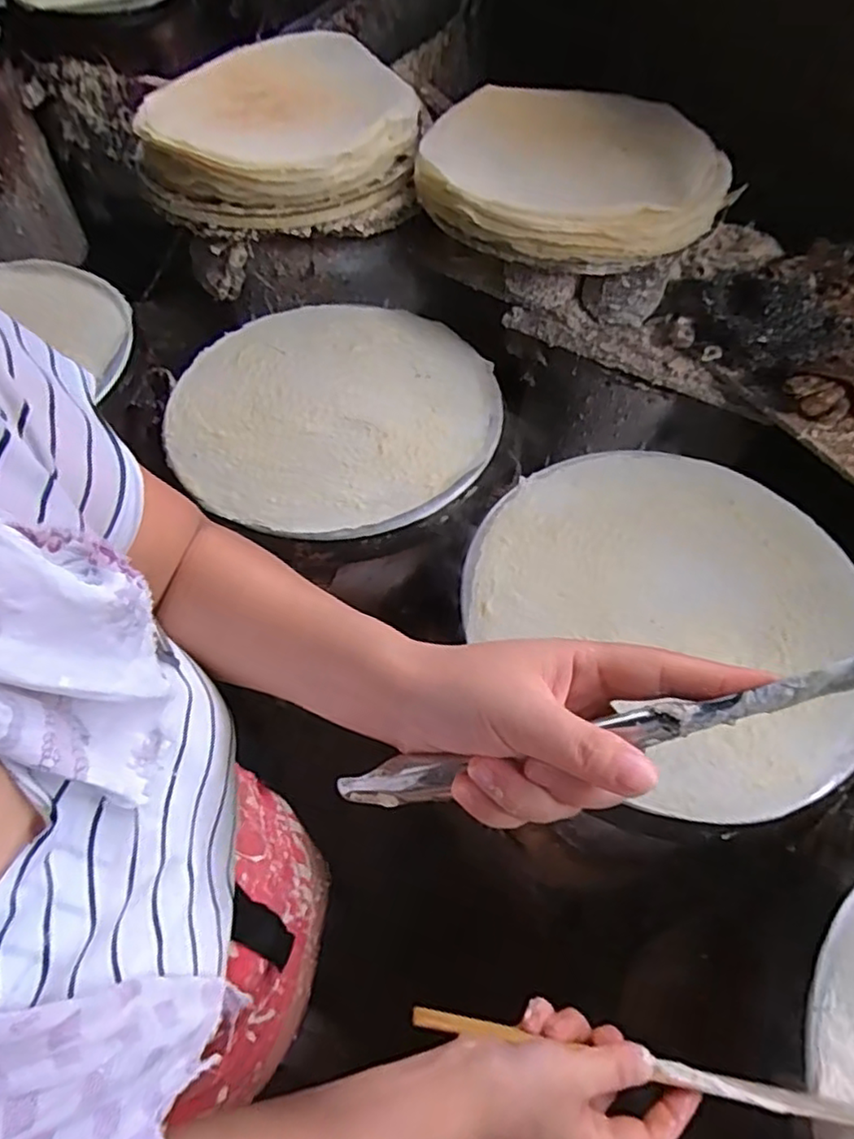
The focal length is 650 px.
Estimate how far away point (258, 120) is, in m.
0.835
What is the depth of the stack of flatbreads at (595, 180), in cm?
79.4
